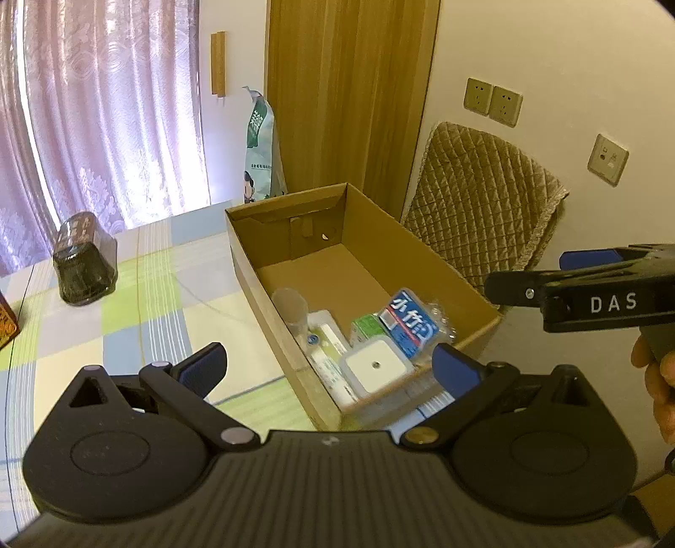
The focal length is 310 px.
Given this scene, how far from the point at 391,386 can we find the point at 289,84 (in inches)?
24.94

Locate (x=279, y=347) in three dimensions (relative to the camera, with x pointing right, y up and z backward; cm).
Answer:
(-5.9, -9.0, -35.0)

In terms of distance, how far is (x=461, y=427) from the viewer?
6.2cm

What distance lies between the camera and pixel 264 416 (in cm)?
34.1

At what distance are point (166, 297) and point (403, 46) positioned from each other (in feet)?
2.671

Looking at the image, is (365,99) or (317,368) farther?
(365,99)

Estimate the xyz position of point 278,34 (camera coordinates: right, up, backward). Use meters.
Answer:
(-0.108, 0.485, -0.512)

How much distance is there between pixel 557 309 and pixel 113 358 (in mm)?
499

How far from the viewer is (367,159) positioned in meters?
0.863

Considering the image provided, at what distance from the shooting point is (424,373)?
0.875ft

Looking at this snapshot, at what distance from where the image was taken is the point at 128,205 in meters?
1.295

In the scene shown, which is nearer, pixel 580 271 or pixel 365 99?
pixel 580 271

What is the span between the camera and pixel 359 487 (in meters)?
0.046

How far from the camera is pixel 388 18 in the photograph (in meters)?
0.594

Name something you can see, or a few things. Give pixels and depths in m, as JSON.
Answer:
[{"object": "dark jar", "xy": [85, 261], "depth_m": 0.415}, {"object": "counter", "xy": [139, 320], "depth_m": 0.425}]

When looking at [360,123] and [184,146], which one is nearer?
[360,123]

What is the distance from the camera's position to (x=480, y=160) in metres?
0.698

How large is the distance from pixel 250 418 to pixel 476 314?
0.294m
